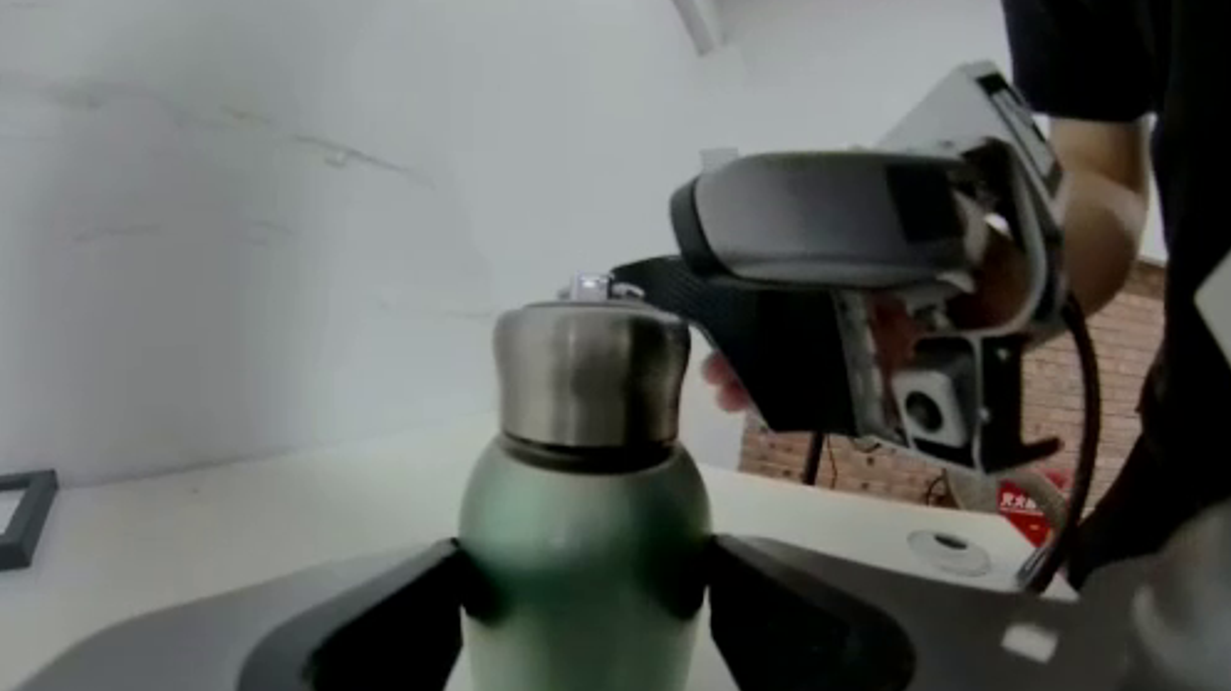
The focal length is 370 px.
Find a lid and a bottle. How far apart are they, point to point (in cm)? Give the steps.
Lid: pixel (595, 362), depth ≈ 8.4 cm
Bottle: pixel (583, 516), depth ≈ 8.5 cm
Difference in the image plane ≈ 3.7 cm
Depth difference = 8.5 - 8.4 = 0.1 cm
Straight-line distance = √(difference in the image plane² + depth difference²) = √(3.7² + 0.1²) = 3.7 cm
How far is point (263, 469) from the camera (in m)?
0.252
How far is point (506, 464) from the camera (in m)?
0.094
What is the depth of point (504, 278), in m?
0.515
